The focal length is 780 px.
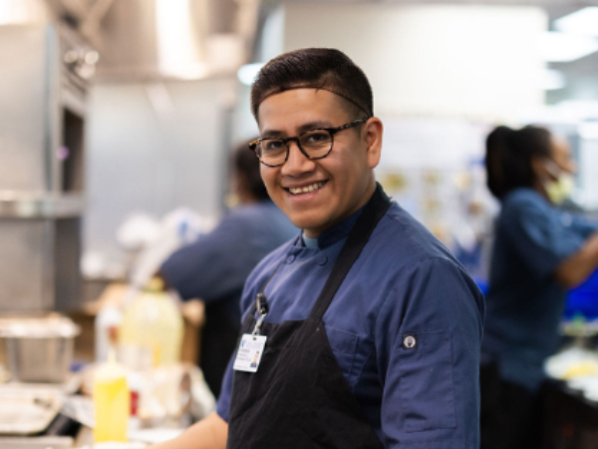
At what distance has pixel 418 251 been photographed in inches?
49.6

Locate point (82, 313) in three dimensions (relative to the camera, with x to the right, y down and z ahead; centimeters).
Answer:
(-109, 45, 394)

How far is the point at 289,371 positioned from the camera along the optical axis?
129 cm

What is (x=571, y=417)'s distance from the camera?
329 cm

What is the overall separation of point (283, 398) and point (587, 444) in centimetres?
237

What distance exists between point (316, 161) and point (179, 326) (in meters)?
2.08

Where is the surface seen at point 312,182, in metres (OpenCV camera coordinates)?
(0.02, -0.07, 1.36)

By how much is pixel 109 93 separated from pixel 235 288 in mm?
2967

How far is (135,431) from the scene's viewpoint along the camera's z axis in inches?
86.7

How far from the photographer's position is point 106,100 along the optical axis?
18.7 feet

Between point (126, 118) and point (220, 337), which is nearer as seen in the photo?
point (220, 337)

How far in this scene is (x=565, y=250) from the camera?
125 inches

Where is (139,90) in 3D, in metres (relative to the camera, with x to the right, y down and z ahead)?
(-1.15, -0.97, 5.66)

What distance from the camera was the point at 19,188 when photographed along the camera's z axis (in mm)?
2848

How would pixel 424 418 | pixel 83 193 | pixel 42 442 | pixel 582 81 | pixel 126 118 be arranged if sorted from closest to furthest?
1. pixel 424 418
2. pixel 42 442
3. pixel 83 193
4. pixel 126 118
5. pixel 582 81

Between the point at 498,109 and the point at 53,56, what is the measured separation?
302cm

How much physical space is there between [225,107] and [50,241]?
2.93 metres

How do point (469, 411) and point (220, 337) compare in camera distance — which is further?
point (220, 337)

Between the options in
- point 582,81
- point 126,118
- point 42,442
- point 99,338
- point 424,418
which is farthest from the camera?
point 582,81

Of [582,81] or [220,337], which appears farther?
[582,81]

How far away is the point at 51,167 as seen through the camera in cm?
286

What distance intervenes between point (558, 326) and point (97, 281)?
9.81ft

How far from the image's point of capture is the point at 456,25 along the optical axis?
4994mm
